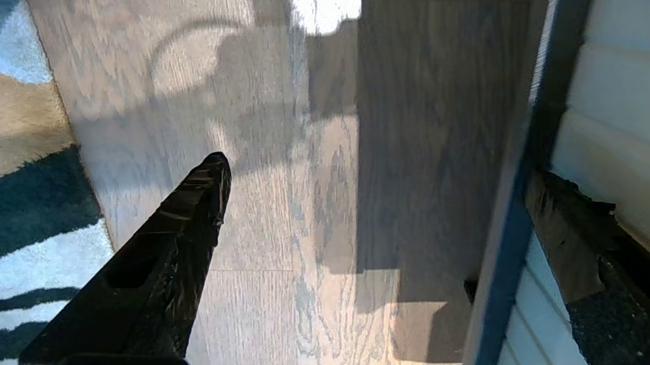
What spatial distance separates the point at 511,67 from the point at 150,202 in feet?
1.356

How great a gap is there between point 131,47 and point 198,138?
103mm

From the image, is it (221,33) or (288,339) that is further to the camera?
(288,339)

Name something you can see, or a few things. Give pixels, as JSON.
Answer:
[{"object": "long thin dark handle bar", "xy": [507, 249]}]

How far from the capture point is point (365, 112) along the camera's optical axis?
40.2 centimetres

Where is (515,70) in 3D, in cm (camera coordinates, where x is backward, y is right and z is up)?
(-37.9, 18.9, 11.1)

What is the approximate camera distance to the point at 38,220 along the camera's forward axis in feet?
1.499

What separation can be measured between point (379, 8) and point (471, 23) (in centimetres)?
8.9

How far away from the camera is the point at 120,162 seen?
0.428 metres

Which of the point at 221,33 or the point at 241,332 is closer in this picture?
the point at 221,33

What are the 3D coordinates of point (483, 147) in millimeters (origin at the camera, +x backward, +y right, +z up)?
(-416, 173, 38)

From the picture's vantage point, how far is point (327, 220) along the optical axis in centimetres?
45.8

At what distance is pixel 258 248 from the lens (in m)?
0.476

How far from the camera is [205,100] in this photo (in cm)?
39.9

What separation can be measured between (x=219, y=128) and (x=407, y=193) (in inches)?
8.52

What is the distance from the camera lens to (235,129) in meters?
0.412

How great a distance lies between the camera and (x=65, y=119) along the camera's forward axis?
40.8 centimetres

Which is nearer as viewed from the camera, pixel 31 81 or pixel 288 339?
pixel 31 81
